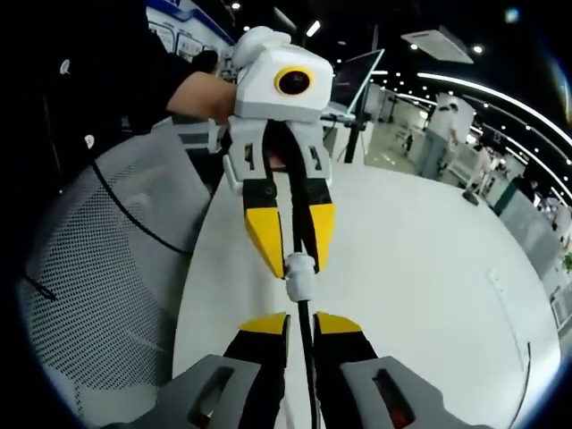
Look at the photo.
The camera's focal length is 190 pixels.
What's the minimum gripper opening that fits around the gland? 1.9 centimeters
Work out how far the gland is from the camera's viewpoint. 11.9 centimeters
